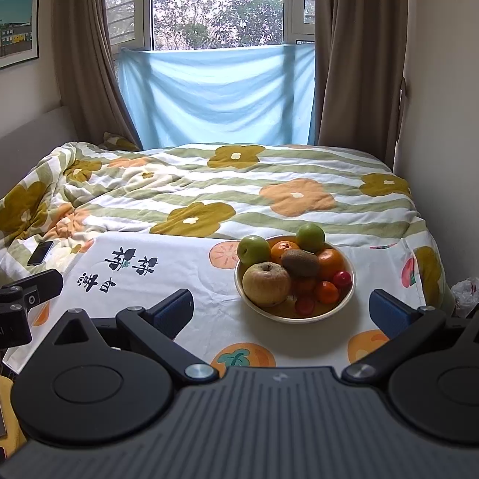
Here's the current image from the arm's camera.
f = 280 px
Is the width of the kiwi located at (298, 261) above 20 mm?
Yes.

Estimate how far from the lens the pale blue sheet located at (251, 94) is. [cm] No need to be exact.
156

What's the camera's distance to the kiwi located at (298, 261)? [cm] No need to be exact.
41

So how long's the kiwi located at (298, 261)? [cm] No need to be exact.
6

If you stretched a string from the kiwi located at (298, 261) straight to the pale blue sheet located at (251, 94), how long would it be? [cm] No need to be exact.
146

